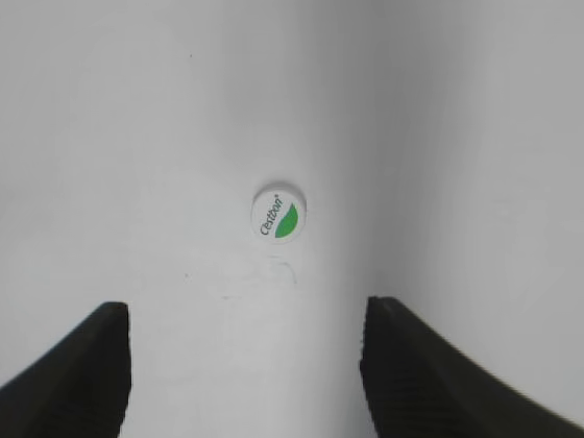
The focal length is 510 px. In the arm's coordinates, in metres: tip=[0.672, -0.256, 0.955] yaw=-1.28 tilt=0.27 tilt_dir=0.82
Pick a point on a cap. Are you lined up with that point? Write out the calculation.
Cap: pixel (277, 215)
Spot straight below the gripper: (283, 219)
Error right in the image ≈ -0.002 m
Error up in the image ≈ 0.003 m
Image right, in the arm's axes = (cos(yaw), sin(yaw)) = (cos(-1.28), sin(-1.28)) = (0.287, -0.958)
Image up, in the arm's axes = (-sin(yaw), cos(yaw)) = (0.958, 0.287)
Move = error right · image right + error up · image up = -0.002 · (0.287, -0.958) + 0.003 · (0.958, 0.287) = (0.002, 0.003) m
New position = tip + move = (0.672, -0.256) + (0.002, 0.003) = (0.674, -0.253) m
Length of the move = √(0.002² + 0.003²) = 0.004 m
Lined up (within 0.02 m)? 0.004 < 0.02, so yes
